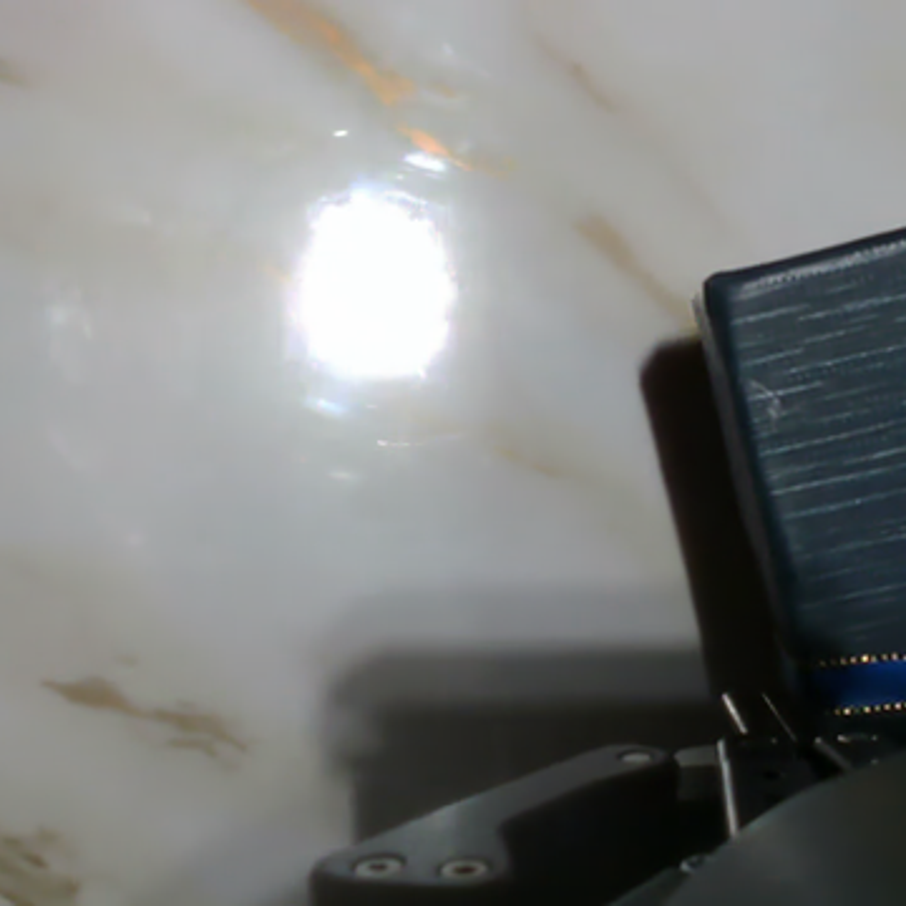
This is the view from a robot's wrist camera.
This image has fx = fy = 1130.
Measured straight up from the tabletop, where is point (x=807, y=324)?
around 7.1 centimetres

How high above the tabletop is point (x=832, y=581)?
around 7.5 centimetres

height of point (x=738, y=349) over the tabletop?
around 6.8 centimetres

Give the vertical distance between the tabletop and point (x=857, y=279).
around 7.4 centimetres

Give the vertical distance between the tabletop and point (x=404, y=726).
around 0.0 centimetres

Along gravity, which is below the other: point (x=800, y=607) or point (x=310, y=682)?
point (x=310, y=682)

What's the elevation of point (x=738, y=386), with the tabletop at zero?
around 6.7 centimetres

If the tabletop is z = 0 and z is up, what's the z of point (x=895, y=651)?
around 8.3 centimetres

